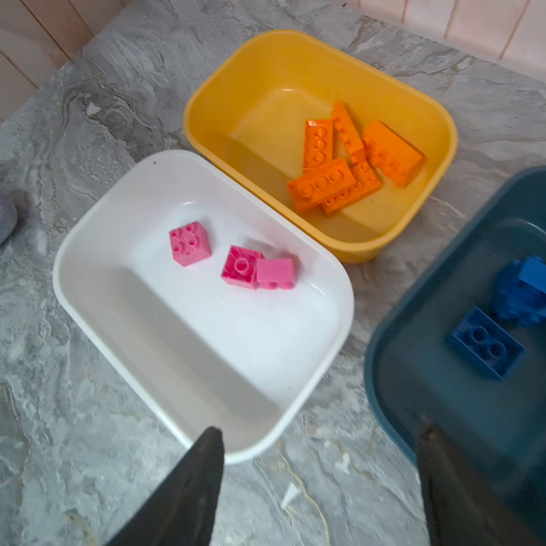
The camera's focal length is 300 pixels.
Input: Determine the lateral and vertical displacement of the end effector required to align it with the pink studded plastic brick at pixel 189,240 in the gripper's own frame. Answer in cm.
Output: 12.0 centimetres left, 2.4 centimetres down
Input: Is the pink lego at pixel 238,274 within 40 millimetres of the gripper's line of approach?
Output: no
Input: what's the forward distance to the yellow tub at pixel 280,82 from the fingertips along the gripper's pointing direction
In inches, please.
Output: 14.1 inches
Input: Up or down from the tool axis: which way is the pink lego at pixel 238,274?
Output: down
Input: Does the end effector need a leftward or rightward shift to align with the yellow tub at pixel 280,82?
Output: left
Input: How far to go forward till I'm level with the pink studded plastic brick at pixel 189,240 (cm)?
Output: 22.0 centimetres
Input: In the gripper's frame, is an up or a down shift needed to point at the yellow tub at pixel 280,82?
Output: up
